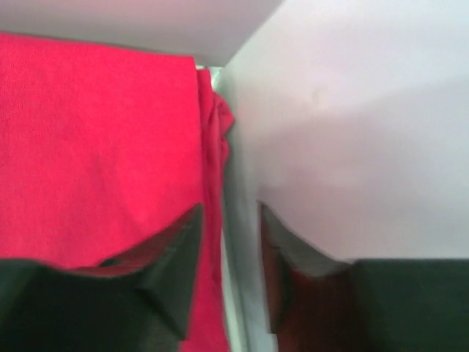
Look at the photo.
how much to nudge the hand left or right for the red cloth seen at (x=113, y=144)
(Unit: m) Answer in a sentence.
In the left-right direction, the red cloth seen at (x=113, y=144) is displaced from the claw by 0.079 m left.

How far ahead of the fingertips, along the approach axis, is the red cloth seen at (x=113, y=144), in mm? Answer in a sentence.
The forward offset of the red cloth seen at (x=113, y=144) from the gripper's fingertips along the gripper's pointing direction is 54 mm.

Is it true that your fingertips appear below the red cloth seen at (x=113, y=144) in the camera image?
Yes.

